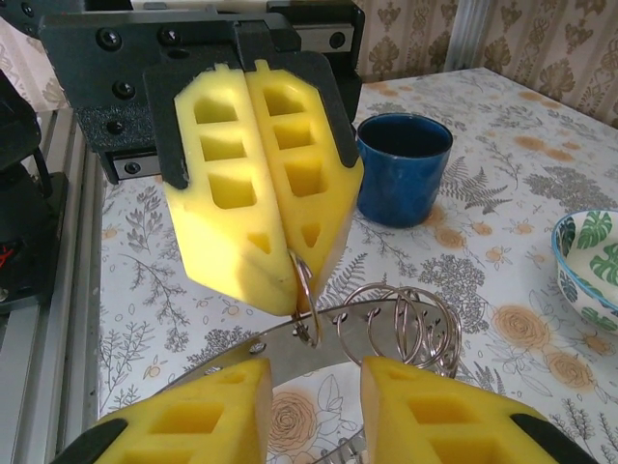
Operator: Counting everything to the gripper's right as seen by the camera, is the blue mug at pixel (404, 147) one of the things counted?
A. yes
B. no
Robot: A
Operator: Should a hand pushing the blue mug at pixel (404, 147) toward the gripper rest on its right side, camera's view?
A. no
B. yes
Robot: B
